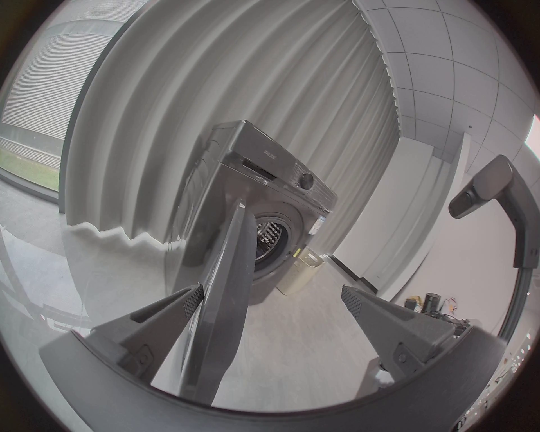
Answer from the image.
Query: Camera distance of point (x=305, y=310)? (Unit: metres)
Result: 1.035 metres from the camera.
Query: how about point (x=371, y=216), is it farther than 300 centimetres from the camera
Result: no
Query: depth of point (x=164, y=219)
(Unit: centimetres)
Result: It's about 77.4 centimetres away.
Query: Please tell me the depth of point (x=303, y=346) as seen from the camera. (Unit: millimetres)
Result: Depth: 703 millimetres.
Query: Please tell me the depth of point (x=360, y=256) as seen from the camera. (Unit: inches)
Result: Estimated at 92.7 inches.
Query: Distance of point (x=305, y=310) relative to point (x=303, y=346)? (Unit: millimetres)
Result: They're about 344 millimetres apart.
